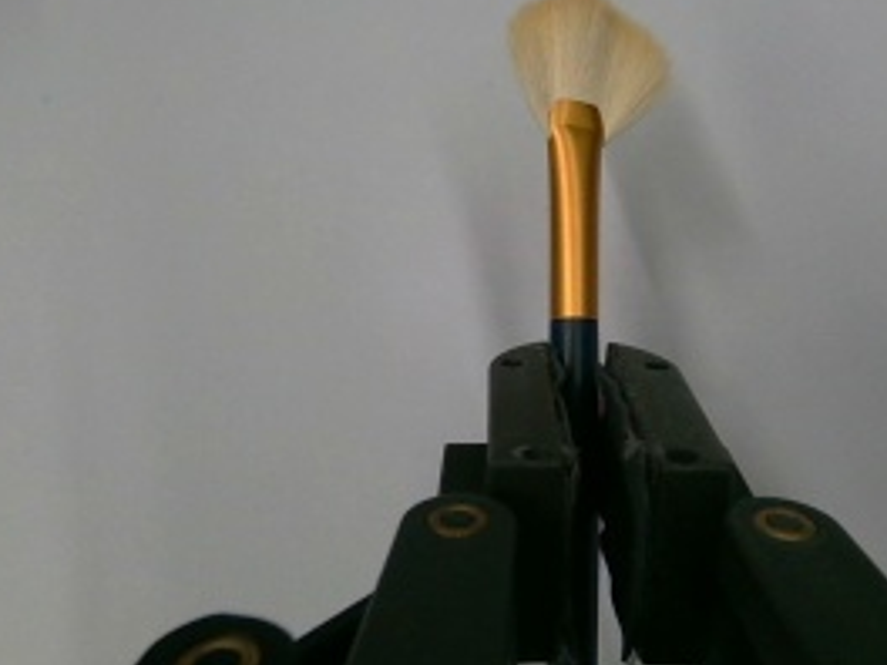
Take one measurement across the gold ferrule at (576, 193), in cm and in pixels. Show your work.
Real span ≈ 2.7 cm
Edges: (576, 102), (576, 317)
Span in pixels = 317 - 102 = 215 px
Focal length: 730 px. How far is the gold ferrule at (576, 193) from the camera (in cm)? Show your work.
Distance = focal length * real span / span in pixels = 730 * 2.7 / 215 = 9.2 cm
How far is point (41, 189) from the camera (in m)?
0.171
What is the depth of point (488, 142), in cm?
15.9
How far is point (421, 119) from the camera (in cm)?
16.4
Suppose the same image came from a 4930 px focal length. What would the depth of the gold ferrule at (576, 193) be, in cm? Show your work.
Distance = focal length * real span / span in pixels = 4930 * 2.7 / 215 = 61.9 cm
